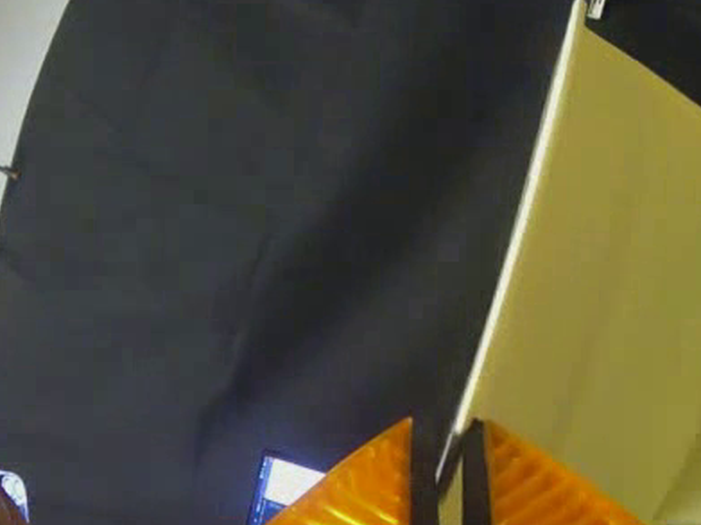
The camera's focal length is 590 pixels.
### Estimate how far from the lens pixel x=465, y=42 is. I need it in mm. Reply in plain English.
Seen from the camera, pixel x=465, y=42 lies at a depth of 952 millimeters.

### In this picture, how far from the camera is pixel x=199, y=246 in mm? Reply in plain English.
From the look of it, pixel x=199, y=246 is 1073 millimeters from the camera.

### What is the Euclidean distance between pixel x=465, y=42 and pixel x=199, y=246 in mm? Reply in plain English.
The actual distance between pixel x=465, y=42 and pixel x=199, y=246 is close to 643 millimeters.

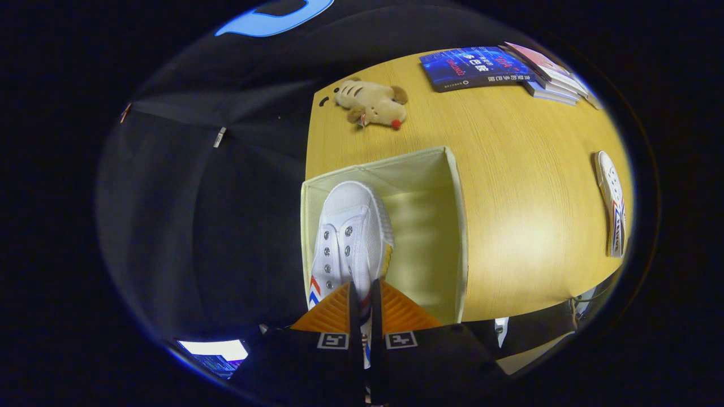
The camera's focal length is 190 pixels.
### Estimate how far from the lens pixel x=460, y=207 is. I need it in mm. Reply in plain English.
Seen from the camera, pixel x=460, y=207 lies at a depth of 148 millimeters.

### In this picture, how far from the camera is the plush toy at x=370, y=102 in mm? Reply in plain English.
From the look of it, the plush toy at x=370, y=102 is 344 millimeters from the camera.

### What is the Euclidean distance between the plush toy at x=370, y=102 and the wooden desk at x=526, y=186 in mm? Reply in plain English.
The actual distance between the plush toy at x=370, y=102 and the wooden desk at x=526, y=186 is close to 369 millimeters.

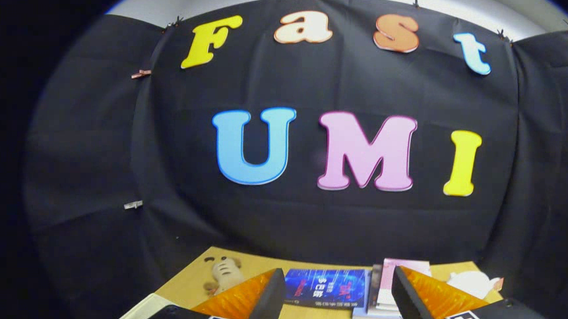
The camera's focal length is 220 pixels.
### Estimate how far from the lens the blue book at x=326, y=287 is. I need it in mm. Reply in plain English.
Seen from the camera, the blue book at x=326, y=287 lies at a depth of 510 millimeters.

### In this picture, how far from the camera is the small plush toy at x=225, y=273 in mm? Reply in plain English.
From the look of it, the small plush toy at x=225, y=273 is 603 millimeters from the camera.

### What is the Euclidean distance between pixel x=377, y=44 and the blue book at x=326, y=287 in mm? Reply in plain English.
The actual distance between pixel x=377, y=44 and the blue book at x=326, y=287 is close to 1031 millimeters.

